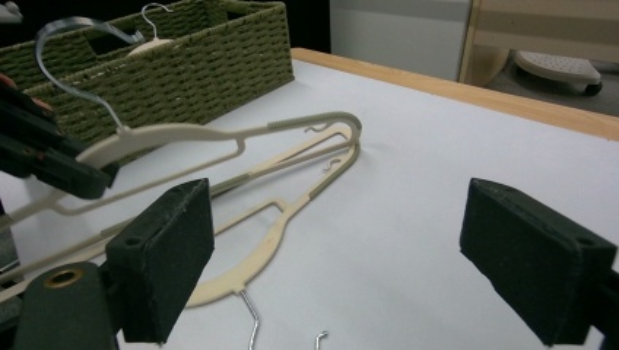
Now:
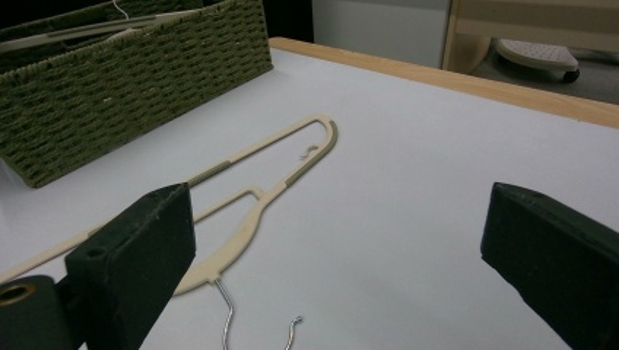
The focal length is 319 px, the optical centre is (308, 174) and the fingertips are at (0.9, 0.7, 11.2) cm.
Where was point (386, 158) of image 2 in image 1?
[408, 172]
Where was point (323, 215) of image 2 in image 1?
[346, 228]
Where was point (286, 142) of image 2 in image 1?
[310, 154]
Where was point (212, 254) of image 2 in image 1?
[237, 265]
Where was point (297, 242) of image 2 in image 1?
[320, 255]
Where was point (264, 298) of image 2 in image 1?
[289, 310]
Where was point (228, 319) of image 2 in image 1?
[253, 330]
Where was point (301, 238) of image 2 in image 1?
[325, 251]
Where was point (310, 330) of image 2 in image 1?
[333, 342]
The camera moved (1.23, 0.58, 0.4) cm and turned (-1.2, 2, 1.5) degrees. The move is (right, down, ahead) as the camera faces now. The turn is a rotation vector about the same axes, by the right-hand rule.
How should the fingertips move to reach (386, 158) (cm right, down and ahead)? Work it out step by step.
Same point in image 1: (408, 172)
Lens distortion: small, but there's too little parallax to triangulate reliably
Estimated depth ≈ 32.8 cm
Right of the camera = (x - centre x) · depth / focal length = (386 - 308) · 32.8 / 319 = 8.0 cm
Down from the camera = (y - centre y) · depth / focal length = (158 - 174) · 32.8 / 319 = -1.6 cm
From the fingertips = (right, down, depth) - fingertips = (8.0, -1.6, 32.8) - (0.9, 0.7, 11.2) = (7.1, -2.3, 21.6) cm
If I closed now, would that point be between the fingertips? no
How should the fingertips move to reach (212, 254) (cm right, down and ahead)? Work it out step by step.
Same point in image 1: (237, 265)
Lens distortion: small
Corrected for the turn = (237, 265) rotated by (1.2, -2, -1.5) degrees = (228, 261)
Shift in x = 228 - 212 = 16 px
Pixels from centre = 228 - 308 = -80 px
Depth = (focal length · move right - pixels from centre · move ahead) / shift = (319 · 1.23 - (-80) · 0.4) / 16 = (392.37 - (-32)) / 16 = 424.37 / 16 = 26.5 cm
Right of the camera = (x - centre x) · depth / focal length = (212 - 308) · 26.5 / 319 = -8.0 cm
Down from the camera = (y - centre y) · depth / focal length = (254 - 174) · 26.5 / 319 = 6.6 cm
From the fingertips = (right, down, depth) - fingertips = (-8.0, 6.6, 26.5) - (0.9, 0.7, 11.2) = (-8.9, 5.9, 15.3) cm
If I closed now, would that point be between the fingertips? no
